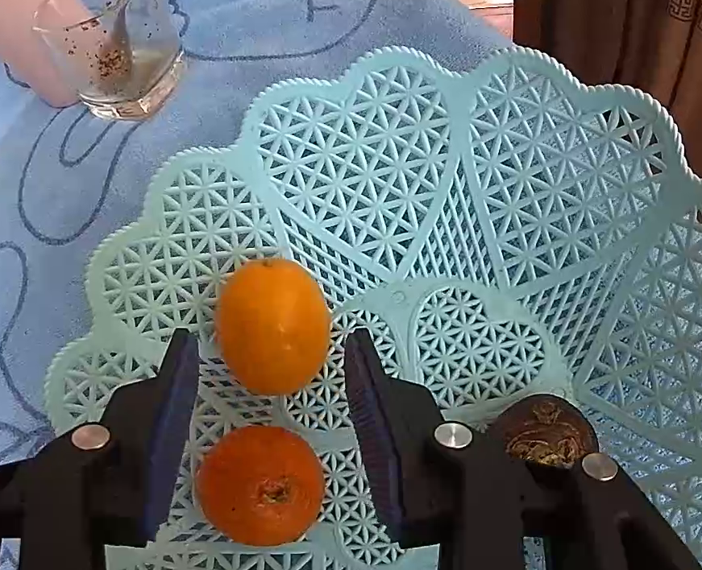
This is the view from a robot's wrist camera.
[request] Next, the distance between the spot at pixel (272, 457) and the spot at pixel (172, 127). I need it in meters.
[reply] Roughly 0.177 meters.
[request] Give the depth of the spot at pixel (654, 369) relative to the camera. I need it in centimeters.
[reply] About 12.8 centimeters.
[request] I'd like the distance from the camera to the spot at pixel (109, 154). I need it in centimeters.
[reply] About 23.3 centimeters.
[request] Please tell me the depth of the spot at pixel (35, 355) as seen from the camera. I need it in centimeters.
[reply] I'd say 19.2 centimeters.
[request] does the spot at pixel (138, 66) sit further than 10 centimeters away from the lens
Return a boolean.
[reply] True
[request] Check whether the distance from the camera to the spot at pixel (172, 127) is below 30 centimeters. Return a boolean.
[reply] True
